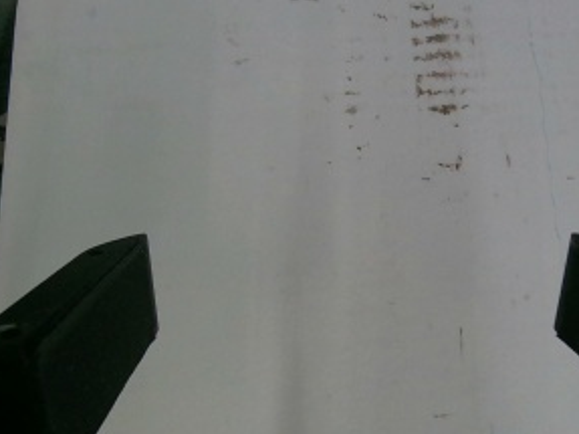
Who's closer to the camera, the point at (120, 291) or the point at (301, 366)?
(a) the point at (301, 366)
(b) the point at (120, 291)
b

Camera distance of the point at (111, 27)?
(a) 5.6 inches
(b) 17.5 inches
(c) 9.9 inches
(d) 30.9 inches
c

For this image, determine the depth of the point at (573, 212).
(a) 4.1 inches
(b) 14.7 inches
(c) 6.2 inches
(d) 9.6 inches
d

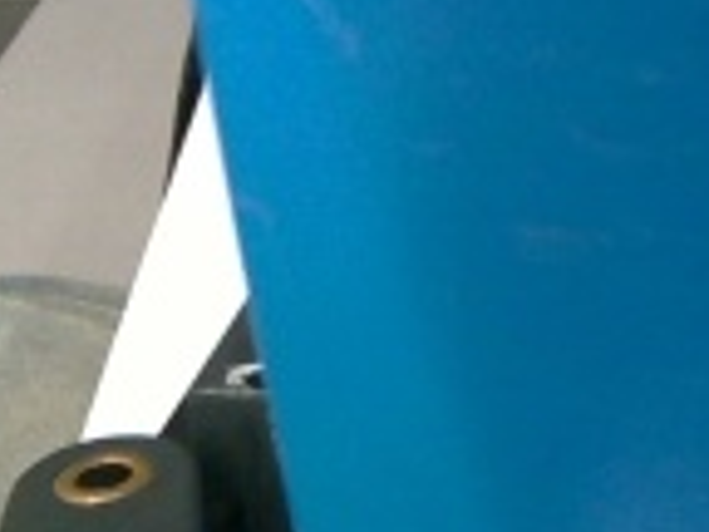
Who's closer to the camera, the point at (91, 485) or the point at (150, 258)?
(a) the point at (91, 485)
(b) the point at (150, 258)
a

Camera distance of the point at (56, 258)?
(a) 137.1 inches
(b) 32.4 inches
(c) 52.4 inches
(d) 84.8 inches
c

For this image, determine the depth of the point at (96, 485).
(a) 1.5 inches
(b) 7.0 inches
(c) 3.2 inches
c

